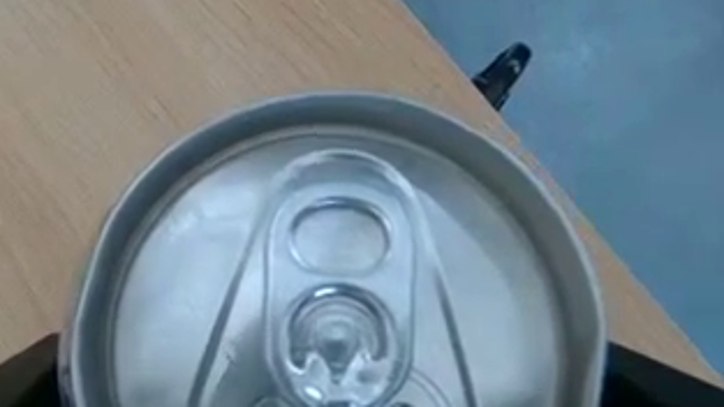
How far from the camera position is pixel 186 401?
0.274 ft

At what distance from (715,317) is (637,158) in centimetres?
30.4

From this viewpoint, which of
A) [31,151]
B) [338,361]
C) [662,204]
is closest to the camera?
[338,361]

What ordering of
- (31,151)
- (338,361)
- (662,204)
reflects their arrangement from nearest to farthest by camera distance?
(338,361)
(31,151)
(662,204)

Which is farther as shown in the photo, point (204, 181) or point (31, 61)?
point (31, 61)

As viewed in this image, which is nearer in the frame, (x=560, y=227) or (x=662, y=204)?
(x=560, y=227)

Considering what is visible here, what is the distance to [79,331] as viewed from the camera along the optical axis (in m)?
0.082

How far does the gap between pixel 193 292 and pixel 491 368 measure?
0.036 m

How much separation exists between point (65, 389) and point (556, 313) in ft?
0.193

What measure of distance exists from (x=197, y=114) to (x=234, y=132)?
0.117 metres

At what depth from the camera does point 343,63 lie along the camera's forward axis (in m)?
0.217

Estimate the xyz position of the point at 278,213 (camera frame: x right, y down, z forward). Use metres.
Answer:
(-0.010, 0.001, 0.089)

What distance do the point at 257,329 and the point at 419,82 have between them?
0.484ft

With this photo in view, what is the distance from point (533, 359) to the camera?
0.091 meters

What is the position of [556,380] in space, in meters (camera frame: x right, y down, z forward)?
(0.022, 0.021, 0.091)

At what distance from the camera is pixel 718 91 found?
1482 mm

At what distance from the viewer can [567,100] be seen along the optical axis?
1396 millimetres

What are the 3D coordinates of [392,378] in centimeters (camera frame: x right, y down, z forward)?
(0.3, 2.0, 8.7)

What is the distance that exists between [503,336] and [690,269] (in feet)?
4.644

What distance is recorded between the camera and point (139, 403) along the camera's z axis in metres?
0.083

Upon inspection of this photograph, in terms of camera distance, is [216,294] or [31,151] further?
[31,151]

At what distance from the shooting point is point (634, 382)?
3.67 inches

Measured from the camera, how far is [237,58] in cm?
20.8
